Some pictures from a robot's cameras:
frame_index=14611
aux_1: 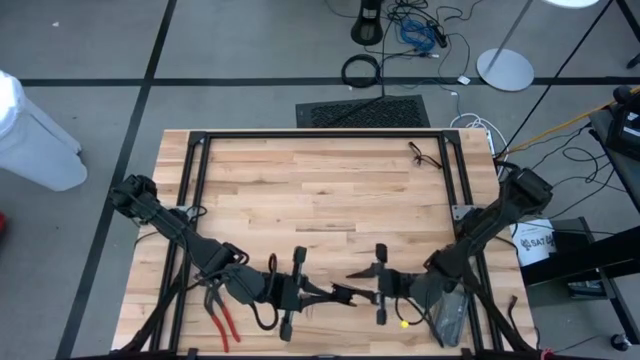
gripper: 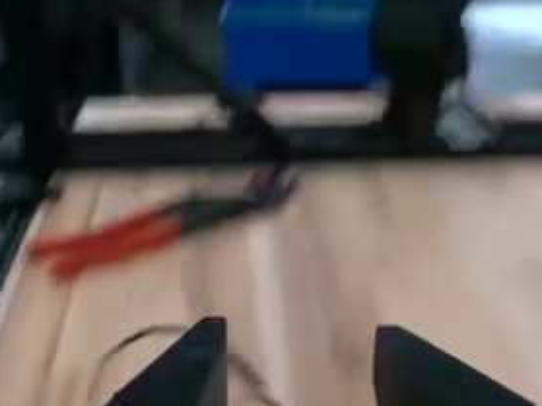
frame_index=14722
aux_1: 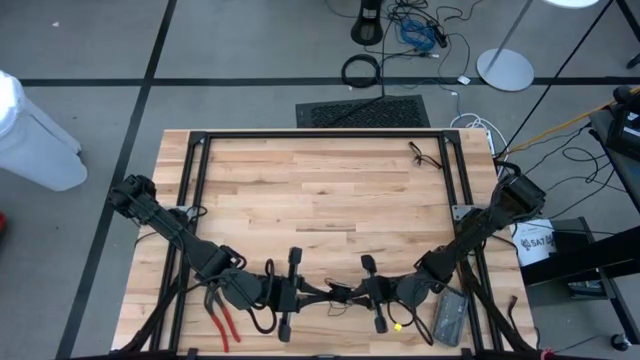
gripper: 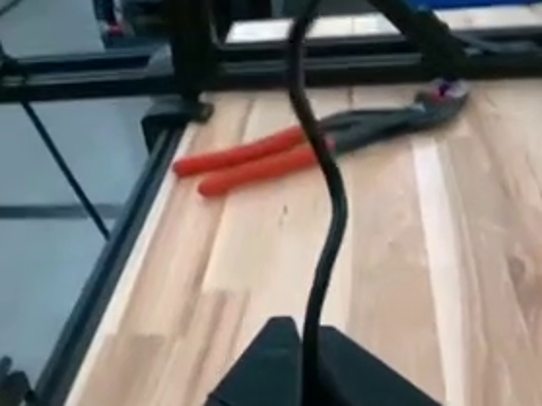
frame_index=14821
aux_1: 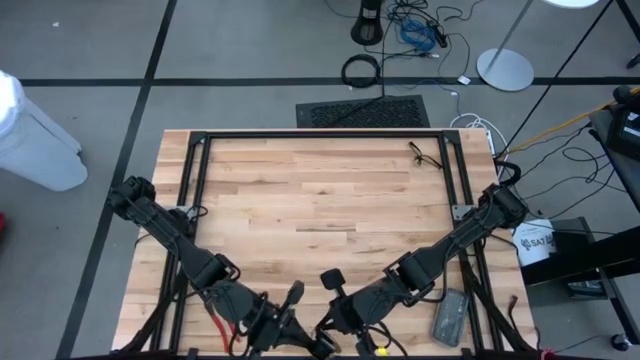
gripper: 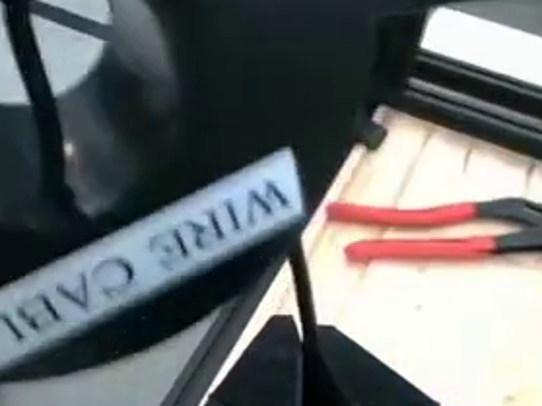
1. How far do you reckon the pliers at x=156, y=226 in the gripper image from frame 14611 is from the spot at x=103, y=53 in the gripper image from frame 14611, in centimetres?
about 223.6 centimeters
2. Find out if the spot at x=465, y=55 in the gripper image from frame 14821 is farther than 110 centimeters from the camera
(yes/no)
no
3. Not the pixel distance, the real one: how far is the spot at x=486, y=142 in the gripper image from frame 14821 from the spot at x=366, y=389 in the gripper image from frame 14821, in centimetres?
about 49.5 centimeters
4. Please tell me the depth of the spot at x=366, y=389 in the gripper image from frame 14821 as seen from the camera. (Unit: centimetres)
about 7.8 centimeters
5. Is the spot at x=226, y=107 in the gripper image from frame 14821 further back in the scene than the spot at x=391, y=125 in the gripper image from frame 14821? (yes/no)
no
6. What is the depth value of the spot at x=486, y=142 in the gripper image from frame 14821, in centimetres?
about 53.8 centimeters
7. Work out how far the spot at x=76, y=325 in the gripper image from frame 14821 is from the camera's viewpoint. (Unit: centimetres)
about 6.3 centimeters
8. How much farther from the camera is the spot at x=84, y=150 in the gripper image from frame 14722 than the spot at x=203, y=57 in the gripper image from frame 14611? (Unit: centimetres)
155.4 centimeters
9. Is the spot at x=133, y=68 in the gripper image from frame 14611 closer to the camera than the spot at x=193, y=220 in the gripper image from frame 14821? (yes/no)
no
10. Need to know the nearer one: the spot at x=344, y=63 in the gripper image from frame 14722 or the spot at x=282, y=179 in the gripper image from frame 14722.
the spot at x=282, y=179 in the gripper image from frame 14722
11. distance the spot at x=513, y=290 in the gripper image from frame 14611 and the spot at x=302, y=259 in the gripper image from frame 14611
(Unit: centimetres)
about 15.4 centimeters
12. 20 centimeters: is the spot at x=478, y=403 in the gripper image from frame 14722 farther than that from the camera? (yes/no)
yes
